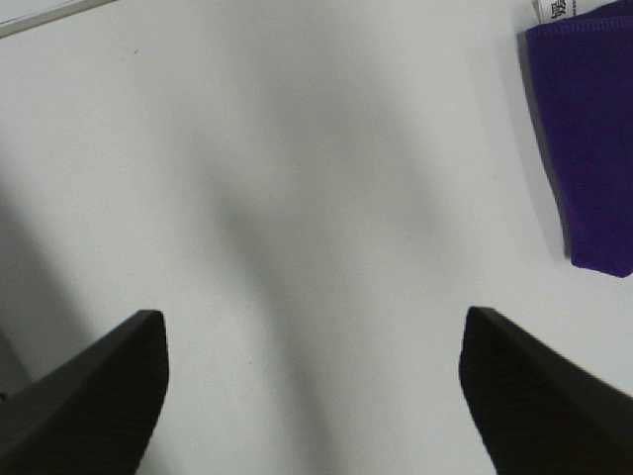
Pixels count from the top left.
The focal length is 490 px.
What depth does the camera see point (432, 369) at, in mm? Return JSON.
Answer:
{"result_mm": 289}
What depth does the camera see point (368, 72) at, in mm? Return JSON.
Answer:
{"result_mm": 288}
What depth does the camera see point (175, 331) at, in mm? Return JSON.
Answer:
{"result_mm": 279}
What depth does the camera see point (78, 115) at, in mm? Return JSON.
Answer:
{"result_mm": 278}
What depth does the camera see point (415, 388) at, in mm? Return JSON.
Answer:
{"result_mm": 288}
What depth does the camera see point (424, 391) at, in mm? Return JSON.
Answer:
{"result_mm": 288}
